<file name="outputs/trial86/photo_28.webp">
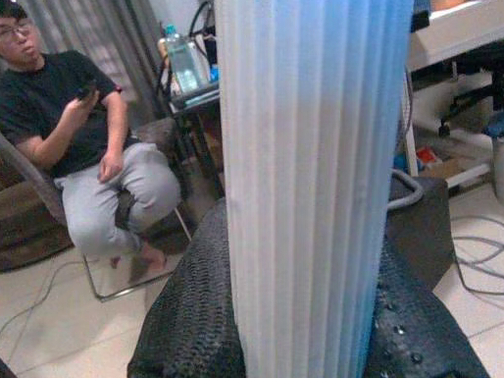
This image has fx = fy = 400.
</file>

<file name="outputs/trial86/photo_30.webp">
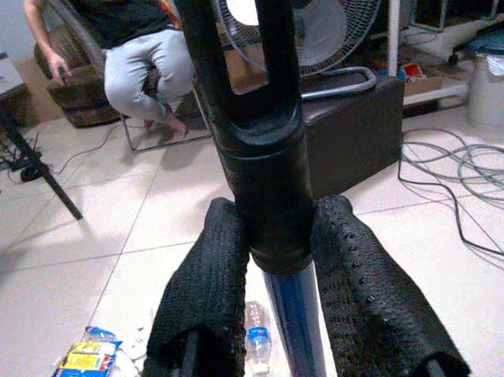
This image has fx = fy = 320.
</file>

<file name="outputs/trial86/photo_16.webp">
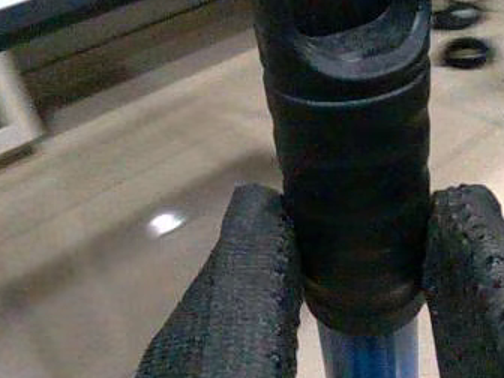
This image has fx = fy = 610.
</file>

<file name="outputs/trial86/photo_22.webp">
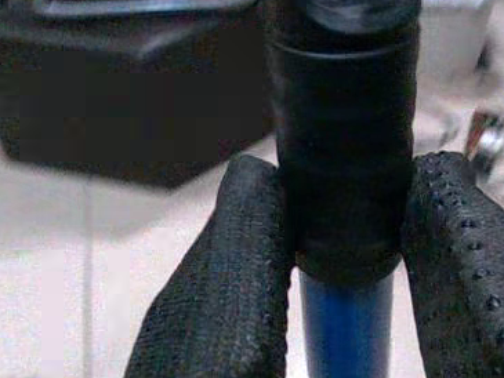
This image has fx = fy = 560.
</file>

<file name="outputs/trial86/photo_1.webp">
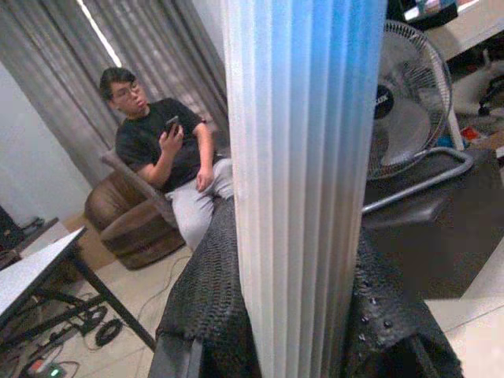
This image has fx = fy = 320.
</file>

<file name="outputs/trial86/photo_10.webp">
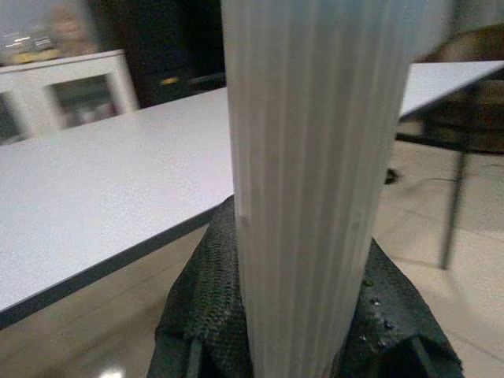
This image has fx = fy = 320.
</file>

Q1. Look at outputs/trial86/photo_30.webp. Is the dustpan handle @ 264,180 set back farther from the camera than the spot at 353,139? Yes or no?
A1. No.

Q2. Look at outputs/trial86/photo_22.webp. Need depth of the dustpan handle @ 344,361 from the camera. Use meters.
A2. ~0.12m.

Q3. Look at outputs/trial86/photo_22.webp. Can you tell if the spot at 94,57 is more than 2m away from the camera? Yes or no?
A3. No.

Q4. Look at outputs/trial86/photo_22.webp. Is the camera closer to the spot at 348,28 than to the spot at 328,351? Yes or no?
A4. Yes.

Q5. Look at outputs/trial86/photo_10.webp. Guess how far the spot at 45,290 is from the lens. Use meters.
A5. ~0.27m.

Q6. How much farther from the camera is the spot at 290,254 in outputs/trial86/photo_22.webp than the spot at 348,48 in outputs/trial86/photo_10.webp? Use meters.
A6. 0.03m.

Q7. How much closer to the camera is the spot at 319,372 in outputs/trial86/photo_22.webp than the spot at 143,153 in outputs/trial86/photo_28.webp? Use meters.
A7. 1.25m.

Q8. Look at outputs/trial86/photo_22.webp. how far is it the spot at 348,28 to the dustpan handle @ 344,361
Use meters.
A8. ~0.07m.

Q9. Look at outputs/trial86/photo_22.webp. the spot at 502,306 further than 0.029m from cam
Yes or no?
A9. Yes.

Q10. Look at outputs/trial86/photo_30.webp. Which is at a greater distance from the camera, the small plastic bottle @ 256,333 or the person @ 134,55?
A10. The person.

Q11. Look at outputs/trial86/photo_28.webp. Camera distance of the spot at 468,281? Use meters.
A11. ~1.10m.

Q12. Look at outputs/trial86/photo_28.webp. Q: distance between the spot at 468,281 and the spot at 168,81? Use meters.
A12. ~1.05m.

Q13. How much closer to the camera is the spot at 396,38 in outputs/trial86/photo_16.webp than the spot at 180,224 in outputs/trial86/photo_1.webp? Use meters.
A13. 1.26m.

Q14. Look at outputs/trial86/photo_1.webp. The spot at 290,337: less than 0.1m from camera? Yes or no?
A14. Yes.

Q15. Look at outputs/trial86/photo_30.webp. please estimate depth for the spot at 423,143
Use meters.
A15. ~1.14m.

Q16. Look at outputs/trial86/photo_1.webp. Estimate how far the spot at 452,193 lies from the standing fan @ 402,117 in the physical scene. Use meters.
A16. ~0.25m.

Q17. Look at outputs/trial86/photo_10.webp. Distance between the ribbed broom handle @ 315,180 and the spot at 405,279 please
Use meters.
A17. ~0.03m.

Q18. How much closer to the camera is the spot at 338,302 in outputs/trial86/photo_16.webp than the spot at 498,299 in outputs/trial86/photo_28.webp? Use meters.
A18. 0.93m.

